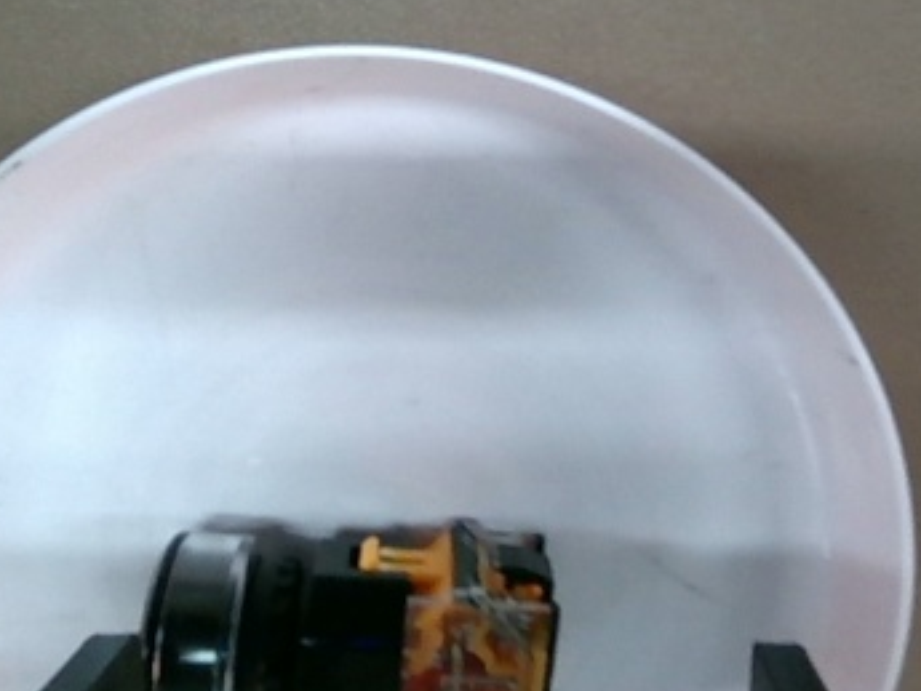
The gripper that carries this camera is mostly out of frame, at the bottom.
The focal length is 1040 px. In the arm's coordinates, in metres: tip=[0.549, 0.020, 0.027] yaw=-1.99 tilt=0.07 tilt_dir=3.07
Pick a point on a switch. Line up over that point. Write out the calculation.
Switch: at (436, 662)
Where the gripper would land: (457, 660)
Error right in the image ≈ -0.003 m
Error up in the image ≈ 0.000 m
Image right, in the arm's axes = (cos(yaw), sin(yaw)) = (cos(-1.99), sin(-1.99)) = (-0.407, -0.913)
Image up, in the arm's axes = (-sin(yaw), cos(yaw)) = (0.913, -0.407)
Move = error right × image right + error up × image up = -0.003 × (-0.407, -0.913) + 0.000 × (0.913, -0.407) = (0.001, 0.003) m
New position = tip + move = (0.549, 0.020) + (0.001, 0.003) = (0.550, 0.023) m
Distance to move = √(0.001² + 0.003²) = 0.003 m
Lined up to begin with (within 0.02 m)? 0.003 < 0.02, so yes
